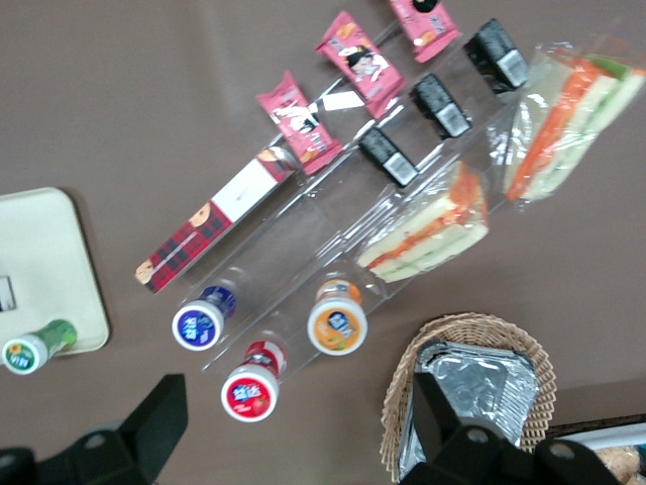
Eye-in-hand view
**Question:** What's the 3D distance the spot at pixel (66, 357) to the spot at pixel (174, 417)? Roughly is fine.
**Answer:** 66 cm

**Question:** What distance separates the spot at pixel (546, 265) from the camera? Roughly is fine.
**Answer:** 57 cm

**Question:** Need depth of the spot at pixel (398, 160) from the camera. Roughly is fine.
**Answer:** 42 cm

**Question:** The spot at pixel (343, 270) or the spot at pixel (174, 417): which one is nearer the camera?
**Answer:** the spot at pixel (174, 417)

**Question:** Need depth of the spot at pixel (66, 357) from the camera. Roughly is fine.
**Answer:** 64 cm

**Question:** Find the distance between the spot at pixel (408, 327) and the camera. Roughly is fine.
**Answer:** 60 cm

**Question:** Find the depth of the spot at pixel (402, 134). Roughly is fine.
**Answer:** 54 cm

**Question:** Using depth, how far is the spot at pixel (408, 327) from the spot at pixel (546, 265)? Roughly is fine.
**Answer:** 22 cm

